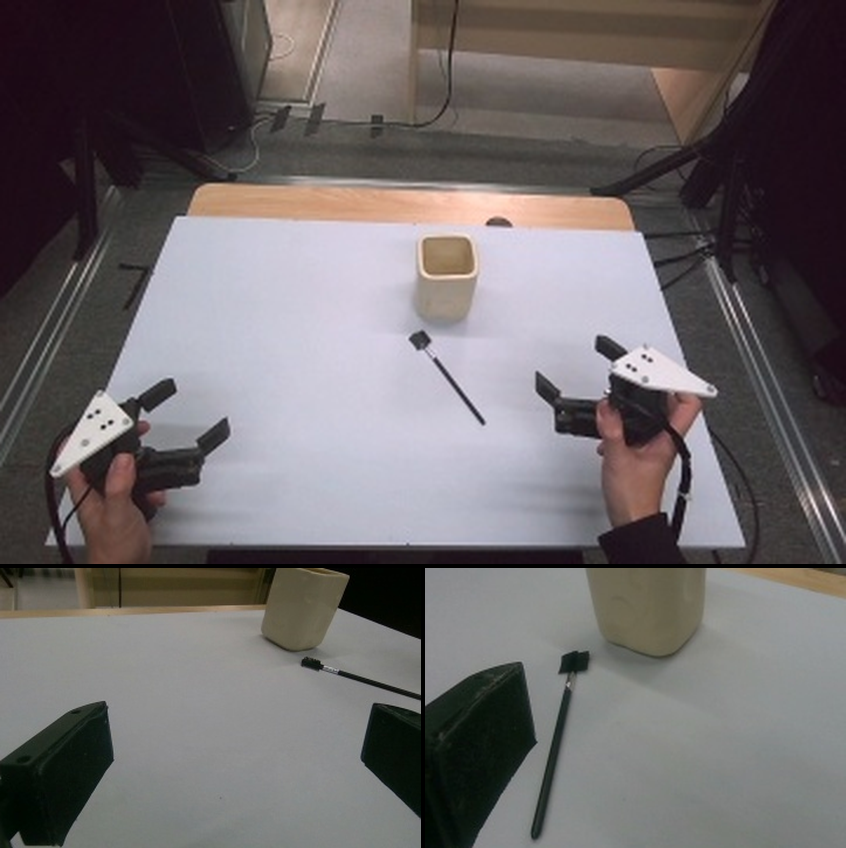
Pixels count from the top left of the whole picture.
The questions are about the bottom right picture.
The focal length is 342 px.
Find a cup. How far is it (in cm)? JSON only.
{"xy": [648, 571], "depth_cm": 23.8}
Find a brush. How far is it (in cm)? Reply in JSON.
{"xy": [555, 745], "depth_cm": 22.9}
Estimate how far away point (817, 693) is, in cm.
26.0
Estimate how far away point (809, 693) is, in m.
0.260
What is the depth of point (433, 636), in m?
0.332
